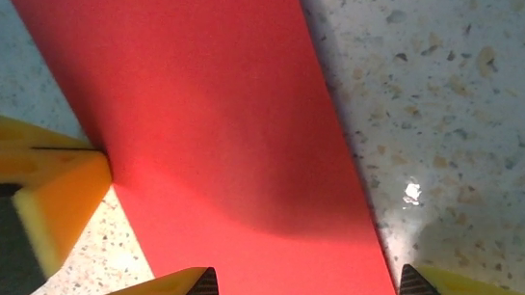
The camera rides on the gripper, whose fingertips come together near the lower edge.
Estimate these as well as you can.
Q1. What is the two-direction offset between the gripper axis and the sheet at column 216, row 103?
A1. Left by 26 millimetres, then up by 36 millimetres.

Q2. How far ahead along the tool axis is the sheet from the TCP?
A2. Roughly 32 millimetres.

